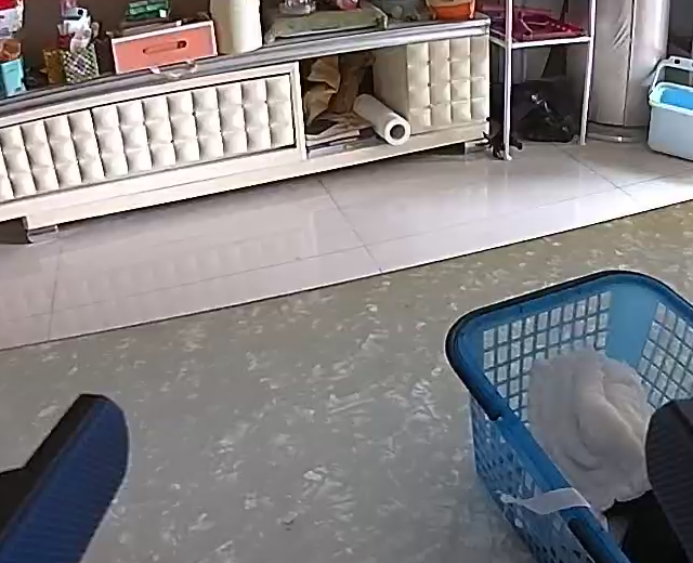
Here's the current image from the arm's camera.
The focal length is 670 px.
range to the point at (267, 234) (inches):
67
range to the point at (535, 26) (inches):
75
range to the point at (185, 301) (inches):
58
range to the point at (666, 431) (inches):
4
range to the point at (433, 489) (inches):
19
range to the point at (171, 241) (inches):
67
